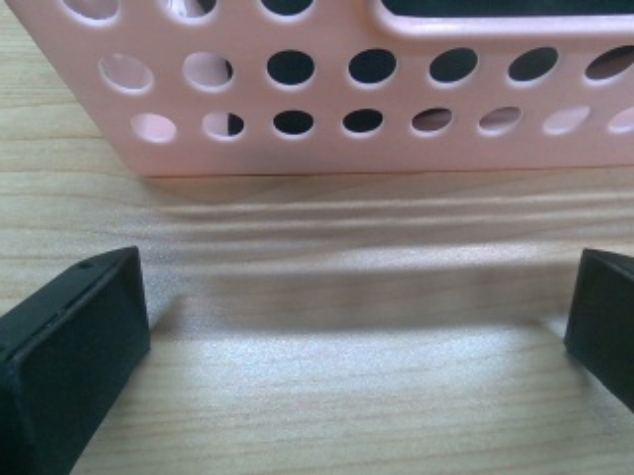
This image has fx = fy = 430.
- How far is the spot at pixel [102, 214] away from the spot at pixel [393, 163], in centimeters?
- Approximately 10.8 centimeters
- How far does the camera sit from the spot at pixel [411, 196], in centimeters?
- Approximately 16.1 centimeters
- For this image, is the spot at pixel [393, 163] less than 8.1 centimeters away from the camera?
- Nope
